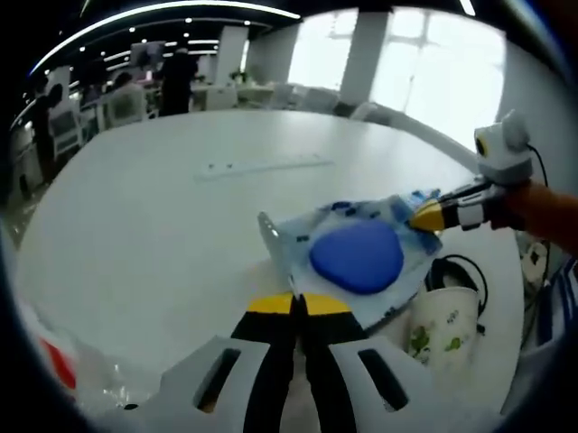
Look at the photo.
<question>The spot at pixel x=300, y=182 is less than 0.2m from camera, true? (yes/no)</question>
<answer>No</answer>
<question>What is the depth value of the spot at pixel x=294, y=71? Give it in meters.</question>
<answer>3.389</answer>
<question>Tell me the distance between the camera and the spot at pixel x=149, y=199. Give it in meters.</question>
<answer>0.208</answer>
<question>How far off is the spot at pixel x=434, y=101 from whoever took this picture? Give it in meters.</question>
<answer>1.541</answer>
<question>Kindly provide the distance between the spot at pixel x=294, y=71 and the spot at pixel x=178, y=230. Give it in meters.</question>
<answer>4.459</answer>
